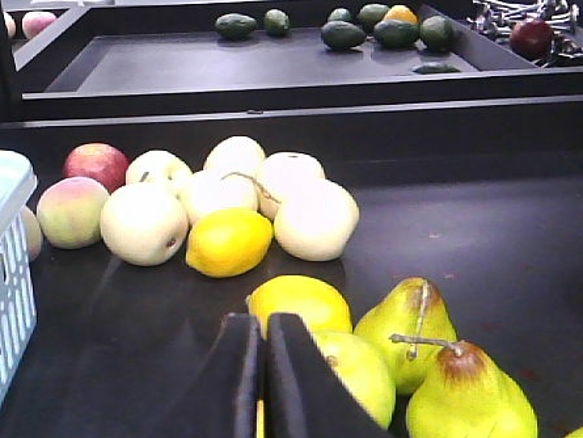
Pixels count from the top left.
**From where the camera sits, does point (267, 7) lie nearer than point (80, 172)? Write 1 for yes and 0 for no.**
0

**What depth does the camera see point (417, 159) at (millimeters)? Tell me briefly.**
884 mm or so.

**Estimate depth: point (536, 127). Answer in millimeters. Tell me briefly.**
About 875 mm from the camera.

**Which of point (484, 363) and point (275, 123) is the camera farther from? Answer in a sentence.**
That would be point (275, 123).

**Let me know the depth of point (554, 304). Answer in millimeters. Tell me briefly.**
Looks like 586 mm.

